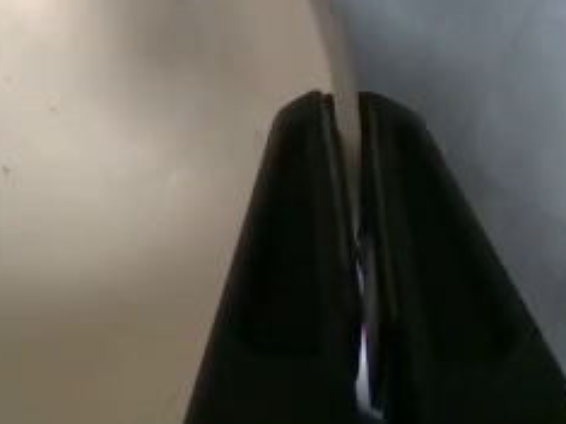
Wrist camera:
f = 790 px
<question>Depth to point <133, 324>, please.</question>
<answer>16.9 centimetres</answer>
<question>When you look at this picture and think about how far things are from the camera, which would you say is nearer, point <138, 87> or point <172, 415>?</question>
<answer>point <172, 415></answer>
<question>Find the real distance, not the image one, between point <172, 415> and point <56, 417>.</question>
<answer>2.4 centimetres</answer>
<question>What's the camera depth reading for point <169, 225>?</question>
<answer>17.7 centimetres</answer>
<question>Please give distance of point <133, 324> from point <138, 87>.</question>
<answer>5.3 centimetres</answer>
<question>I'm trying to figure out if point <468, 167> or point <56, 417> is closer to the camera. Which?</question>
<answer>point <56, 417></answer>
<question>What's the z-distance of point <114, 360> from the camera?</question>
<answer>16.4 centimetres</answer>
